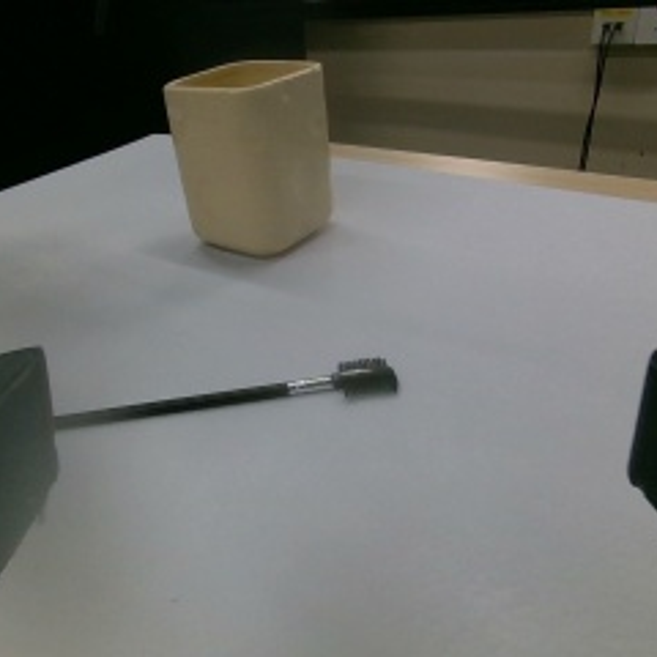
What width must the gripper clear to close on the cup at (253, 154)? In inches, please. 4.0 in.
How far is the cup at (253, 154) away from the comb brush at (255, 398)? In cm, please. 15.7 cm.
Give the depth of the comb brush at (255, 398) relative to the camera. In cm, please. 27.6 cm.
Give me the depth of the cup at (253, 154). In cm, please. 35.5 cm.
